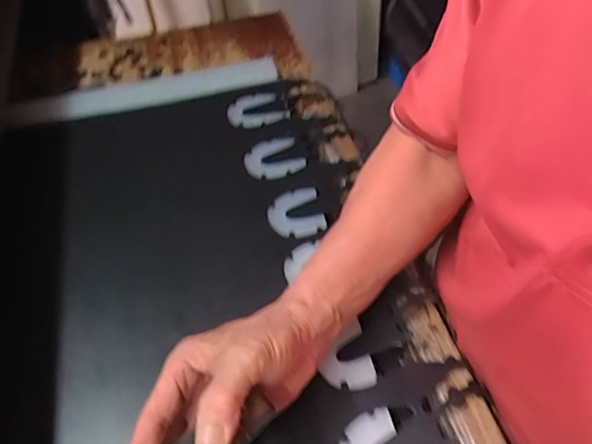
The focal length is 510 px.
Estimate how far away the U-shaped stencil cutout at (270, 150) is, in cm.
56.7
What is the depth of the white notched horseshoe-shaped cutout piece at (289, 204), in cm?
51.3
